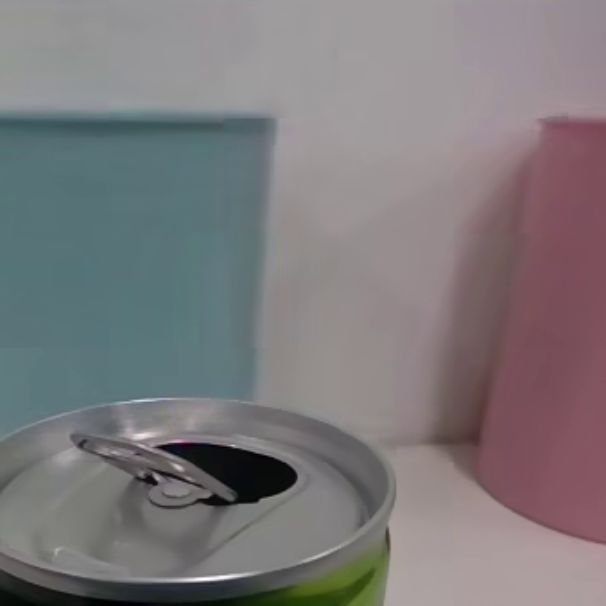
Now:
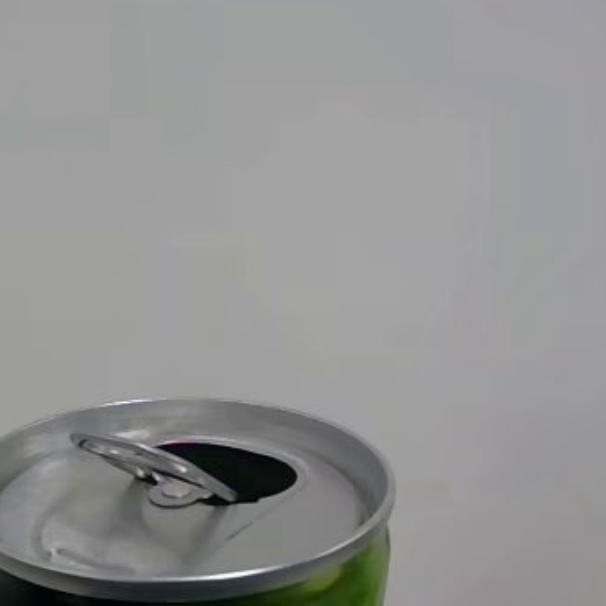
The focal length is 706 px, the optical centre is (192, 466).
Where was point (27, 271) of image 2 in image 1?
out of view
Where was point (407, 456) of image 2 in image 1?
out of view
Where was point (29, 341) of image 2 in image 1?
out of view
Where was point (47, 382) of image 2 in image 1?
out of view
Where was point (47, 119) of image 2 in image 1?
out of view
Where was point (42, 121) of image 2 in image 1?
out of view
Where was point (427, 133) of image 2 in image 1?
out of view
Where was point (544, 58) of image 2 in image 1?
out of view
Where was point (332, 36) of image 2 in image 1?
out of view
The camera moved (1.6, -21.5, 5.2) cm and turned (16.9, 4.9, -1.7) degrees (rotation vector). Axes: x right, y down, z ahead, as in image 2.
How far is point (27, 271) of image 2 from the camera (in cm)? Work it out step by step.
In image 1: out of view, so can't triangulate
Estimated depth ≈ 33.6 cm
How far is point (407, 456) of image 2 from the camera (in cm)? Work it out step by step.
In image 1: out of view, so can't triangulate
Estimated depth ≈ 38.8 cm
